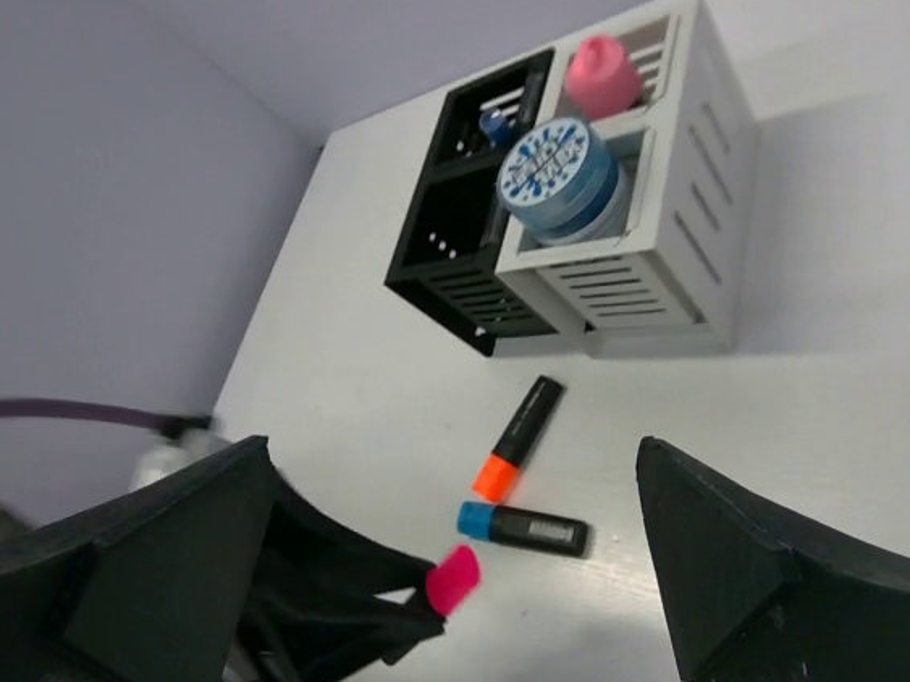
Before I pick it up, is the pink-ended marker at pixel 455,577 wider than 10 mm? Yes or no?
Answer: yes
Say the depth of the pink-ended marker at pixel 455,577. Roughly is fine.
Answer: Close to 34 cm.
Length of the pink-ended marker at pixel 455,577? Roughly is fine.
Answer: Approximately 3 cm.
